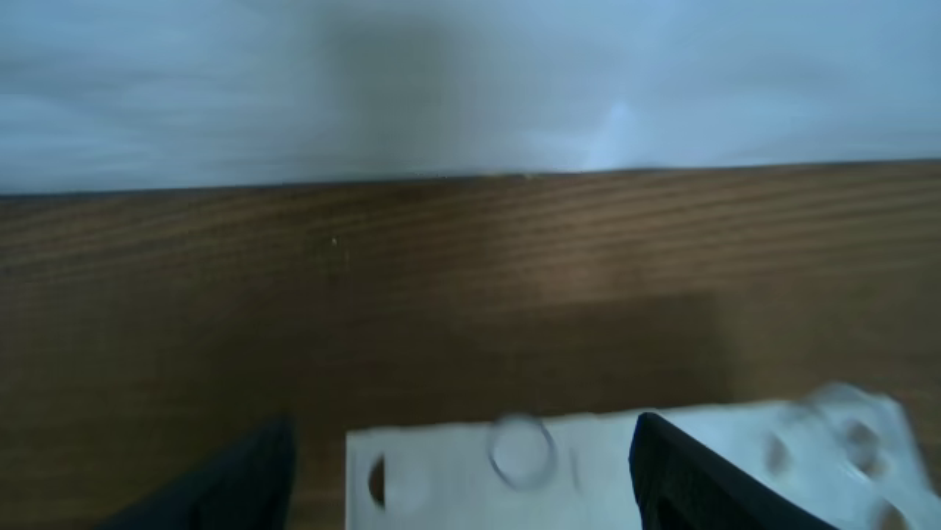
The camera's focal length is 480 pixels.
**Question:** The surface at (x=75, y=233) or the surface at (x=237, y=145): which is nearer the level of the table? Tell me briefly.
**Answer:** It's the surface at (x=75, y=233).

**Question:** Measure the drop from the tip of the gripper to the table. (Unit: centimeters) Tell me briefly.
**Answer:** The drop is 14.5 cm.

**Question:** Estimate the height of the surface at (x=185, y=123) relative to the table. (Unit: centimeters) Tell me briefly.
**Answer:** Its height is 5.6 cm.

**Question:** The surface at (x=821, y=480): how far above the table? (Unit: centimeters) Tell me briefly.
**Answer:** Its height is 8.7 cm.

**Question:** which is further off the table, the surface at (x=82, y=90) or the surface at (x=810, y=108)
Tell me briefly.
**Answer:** The surface at (x=82, y=90) is higher.

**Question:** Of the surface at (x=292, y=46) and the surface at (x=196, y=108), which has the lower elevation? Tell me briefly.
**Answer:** It's the surface at (x=196, y=108).

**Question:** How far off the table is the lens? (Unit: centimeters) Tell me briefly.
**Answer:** The camera is at 24.7 cm.

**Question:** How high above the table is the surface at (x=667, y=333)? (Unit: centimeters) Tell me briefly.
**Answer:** It's 0.0 cm up.

